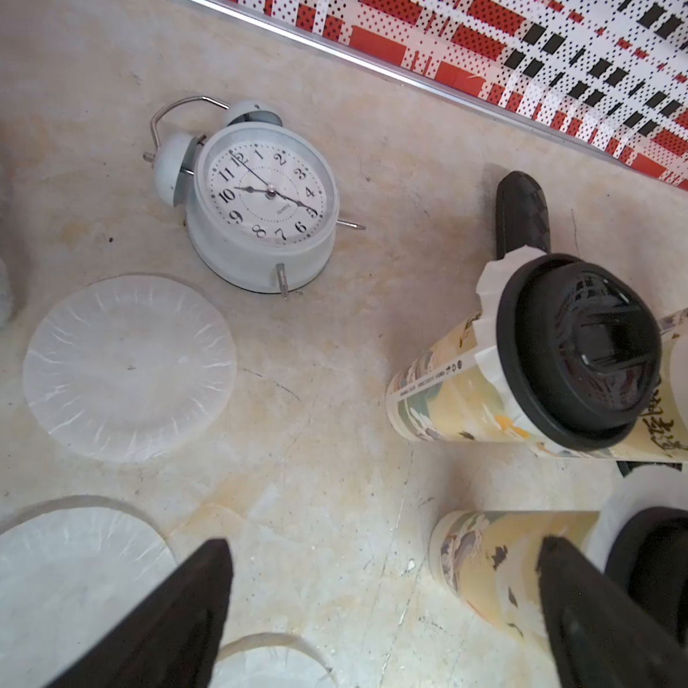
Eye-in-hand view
From this vantage point, how far off is the white alarm clock?

0.288m

Measured side to side, is the black lid at (578, 335) larger than 0.1m? Return a boolean.

False

distance the black lid at (578, 335) and the white alarm clock at (253, 182)

0.242m

how far away is the black lid at (578, 335) from the camera in this shot

0.171m

